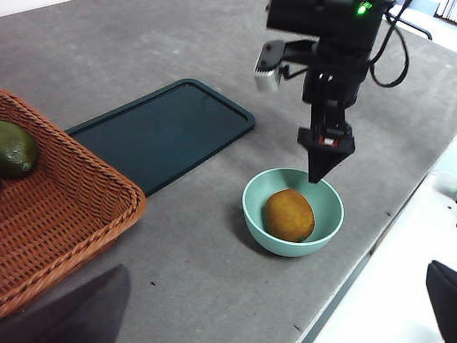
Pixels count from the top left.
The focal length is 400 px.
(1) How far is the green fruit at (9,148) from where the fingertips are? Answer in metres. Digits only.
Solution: 0.448
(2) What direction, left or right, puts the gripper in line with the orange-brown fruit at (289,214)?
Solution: right
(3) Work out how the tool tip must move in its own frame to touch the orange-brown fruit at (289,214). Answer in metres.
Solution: 0.010 to the right, 0.133 down, 0.318 forward
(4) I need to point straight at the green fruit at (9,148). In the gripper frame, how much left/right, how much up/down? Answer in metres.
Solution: 0.302 to the left, 0.057 down
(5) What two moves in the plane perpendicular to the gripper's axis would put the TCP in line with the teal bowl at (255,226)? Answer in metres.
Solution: 0.027 to the left, 0.134 down
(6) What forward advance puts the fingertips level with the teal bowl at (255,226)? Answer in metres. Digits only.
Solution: 0.288
